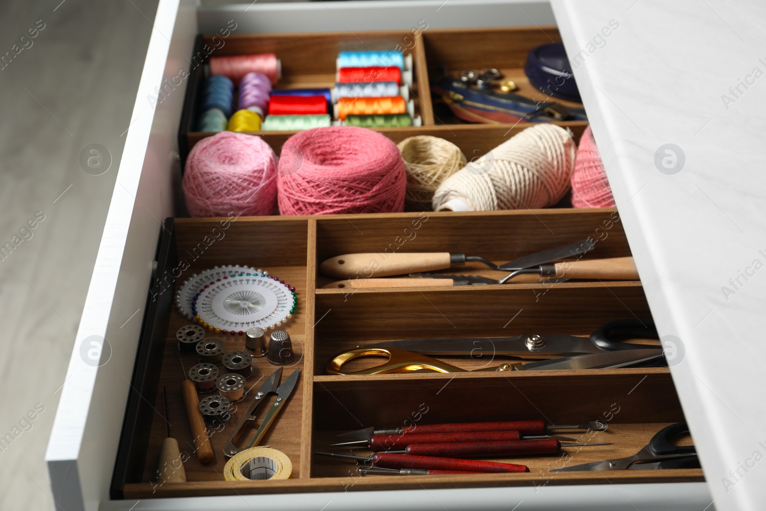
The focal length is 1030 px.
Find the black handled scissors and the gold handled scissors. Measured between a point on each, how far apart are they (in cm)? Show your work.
Black handled scissors: at (646, 454), depth ≈ 64.0 cm
Gold handled scissors: at (435, 365), depth ≈ 69.0 cm
Offset in the image plane ≈ 13.7 cm
Depth offset = 69.0 − 64.0 = 5.0 cm
Total distance = √(offset in the image plane² + depth offset²) = √(13.7² + 5.0²) = 14.6 cm
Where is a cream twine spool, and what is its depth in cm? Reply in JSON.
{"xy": [514, 173], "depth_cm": 80.2}
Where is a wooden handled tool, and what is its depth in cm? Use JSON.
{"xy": [487, 449], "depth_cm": 64.4}
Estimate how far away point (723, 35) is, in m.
0.66
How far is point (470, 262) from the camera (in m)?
0.78
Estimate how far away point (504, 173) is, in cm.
80.2
